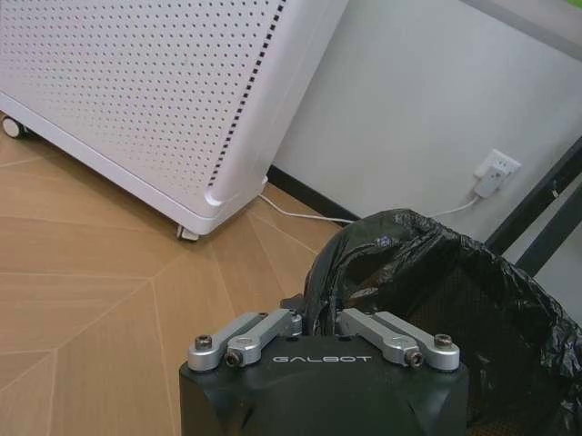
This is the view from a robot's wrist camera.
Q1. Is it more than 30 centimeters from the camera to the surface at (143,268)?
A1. yep

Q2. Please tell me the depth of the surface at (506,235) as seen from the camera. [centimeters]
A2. Estimated at 90 centimeters.

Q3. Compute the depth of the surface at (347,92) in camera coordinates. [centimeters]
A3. It's about 103 centimeters away.

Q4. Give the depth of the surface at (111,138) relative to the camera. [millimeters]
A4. Estimated at 704 millimeters.

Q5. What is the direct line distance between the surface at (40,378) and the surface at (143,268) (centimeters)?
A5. It's about 25 centimeters.

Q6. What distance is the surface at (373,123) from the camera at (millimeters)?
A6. It's about 1042 millimeters away.

